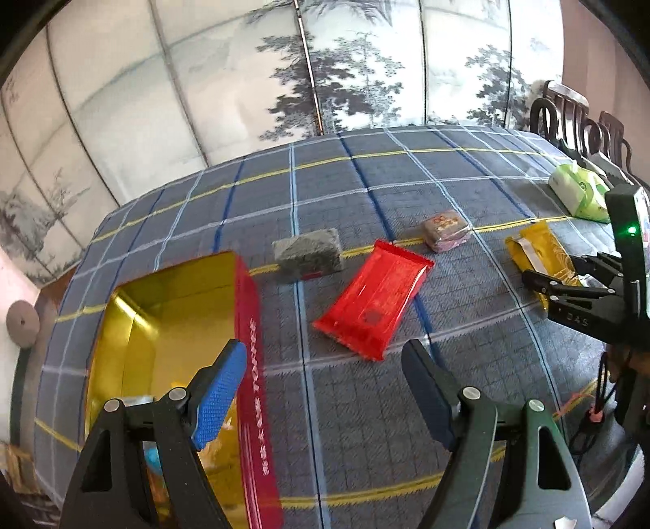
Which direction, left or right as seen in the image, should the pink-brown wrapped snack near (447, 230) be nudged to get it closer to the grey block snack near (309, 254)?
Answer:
Left.
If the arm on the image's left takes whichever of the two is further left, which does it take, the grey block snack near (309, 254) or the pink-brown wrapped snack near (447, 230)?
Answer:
The grey block snack.
